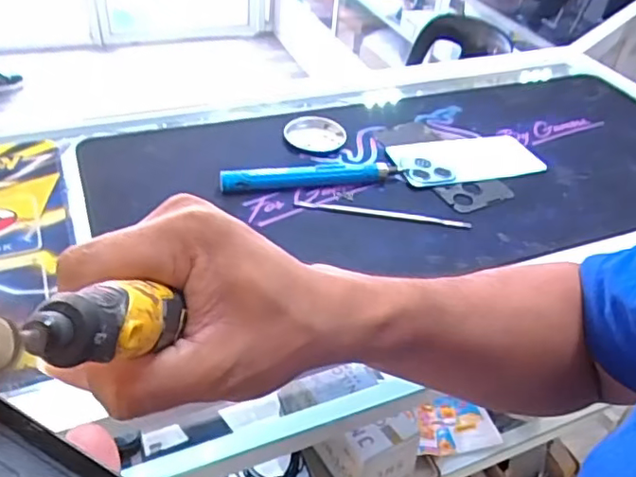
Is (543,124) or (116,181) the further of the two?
(543,124)

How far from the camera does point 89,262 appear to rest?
204 millimetres

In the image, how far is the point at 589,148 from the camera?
2.194 ft

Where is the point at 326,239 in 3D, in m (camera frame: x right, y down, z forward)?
(0.007, 0.001, 0.503)

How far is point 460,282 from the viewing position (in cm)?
33.8

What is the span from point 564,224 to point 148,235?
1.462 feet

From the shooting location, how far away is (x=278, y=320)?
0.230 metres

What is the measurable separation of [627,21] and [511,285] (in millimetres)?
914

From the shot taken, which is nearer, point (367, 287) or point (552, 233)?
point (367, 287)

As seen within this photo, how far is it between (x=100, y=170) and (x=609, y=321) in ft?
1.423

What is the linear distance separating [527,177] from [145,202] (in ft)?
1.253

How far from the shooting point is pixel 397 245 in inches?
20.02

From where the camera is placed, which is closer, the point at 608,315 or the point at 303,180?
the point at 608,315

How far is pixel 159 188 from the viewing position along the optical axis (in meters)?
0.513

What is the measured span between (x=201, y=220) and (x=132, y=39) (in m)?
2.740

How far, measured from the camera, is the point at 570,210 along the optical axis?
0.570 m

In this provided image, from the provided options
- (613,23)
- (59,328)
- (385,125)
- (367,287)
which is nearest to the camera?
(59,328)

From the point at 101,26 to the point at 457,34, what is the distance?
158.1 centimetres

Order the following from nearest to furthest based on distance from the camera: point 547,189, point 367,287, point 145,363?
point 145,363
point 367,287
point 547,189

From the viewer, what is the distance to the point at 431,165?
0.598 metres

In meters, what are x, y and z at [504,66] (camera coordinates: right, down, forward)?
(0.265, -0.244, 0.830)

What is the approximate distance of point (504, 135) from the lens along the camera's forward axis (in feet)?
2.145

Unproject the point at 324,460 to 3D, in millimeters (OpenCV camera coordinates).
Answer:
(8, 305, 804)
